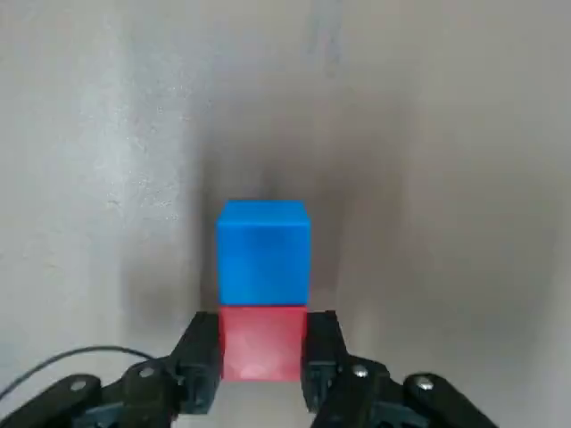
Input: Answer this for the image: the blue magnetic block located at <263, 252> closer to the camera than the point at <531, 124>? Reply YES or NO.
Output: YES.
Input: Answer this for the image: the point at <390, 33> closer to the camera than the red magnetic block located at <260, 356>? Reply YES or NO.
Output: NO.
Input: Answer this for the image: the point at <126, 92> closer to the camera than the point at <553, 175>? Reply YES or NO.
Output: YES.
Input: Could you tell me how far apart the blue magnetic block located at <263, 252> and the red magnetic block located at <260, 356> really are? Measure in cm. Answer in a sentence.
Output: Going straight from the blue magnetic block located at <263, 252> to the red magnetic block located at <260, 356> covers 4.0 cm.
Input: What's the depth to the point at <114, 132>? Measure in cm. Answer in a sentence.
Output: By my estimate, the point at <114, 132> is 14.6 cm from the camera.
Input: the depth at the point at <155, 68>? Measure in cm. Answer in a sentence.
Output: The depth of the point at <155, 68> is 14.4 cm.
